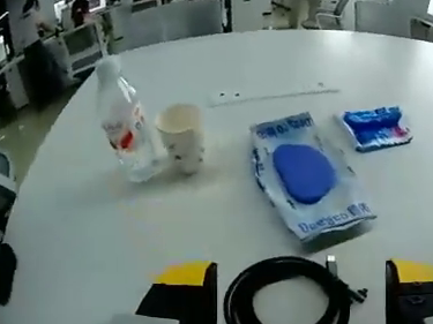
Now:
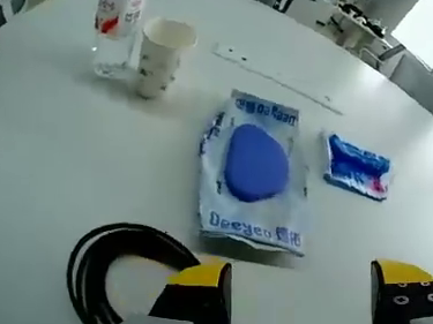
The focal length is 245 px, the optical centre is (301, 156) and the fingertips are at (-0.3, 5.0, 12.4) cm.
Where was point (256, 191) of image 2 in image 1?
[318, 191]
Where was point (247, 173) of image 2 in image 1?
[303, 182]
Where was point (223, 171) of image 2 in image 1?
[286, 191]
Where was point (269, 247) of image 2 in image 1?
[351, 223]
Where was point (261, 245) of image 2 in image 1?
[345, 225]
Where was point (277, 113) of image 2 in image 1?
[294, 123]
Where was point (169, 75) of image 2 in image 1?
[198, 149]
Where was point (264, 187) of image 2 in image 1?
[322, 185]
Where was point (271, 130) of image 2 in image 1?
[298, 139]
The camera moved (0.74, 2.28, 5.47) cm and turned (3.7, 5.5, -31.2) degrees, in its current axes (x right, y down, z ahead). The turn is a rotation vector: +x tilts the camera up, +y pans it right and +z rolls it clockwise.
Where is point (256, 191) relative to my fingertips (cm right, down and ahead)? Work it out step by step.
In image 1: (318, 191)
Lens distortion: small
With the camera's turn undone = (318, 191) rotated by (-3.7, -5.5, 31.2) degrees = (271, 204)
Shift in x = 271 - 256 = 15 px
Pixels from centre = 271 - 301 = -30 px
Depth = (focal length · move right - pixels from centre · move ahead) / shift = (245 · 0.74 - (-30) · 5.47) / 15 = (181.3 - (-164.1)) / 15 = 345.4 / 15 = 23.0 cm
Right of the camera ≈ -4.3 cm
Down from the camera ≈ 3.5 cm
From the fingertips = (right, down, depth) - fingertips = (-4.3, 3.5, 23.0) - (-0.3, 5.0, 12.4) = (-4.0, -1.5, 10.6) cm
Between the fingers? no
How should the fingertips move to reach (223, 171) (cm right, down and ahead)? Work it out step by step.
In image 1: (286, 191)
Lens distortion: too large to triangulate
Depth by eye ≈ 23.5 cm
Right of the camera ≈ -7.8 cm
Down from the camera ≈ 1.5 cm
From the fingertips = (right, down, depth) - fingertips = (-7.8, 1.5, 23.5) - (-0.3, 5.0, 12.4) = (-7.5, -3.5, 11.1) cm
Between the fingers? no
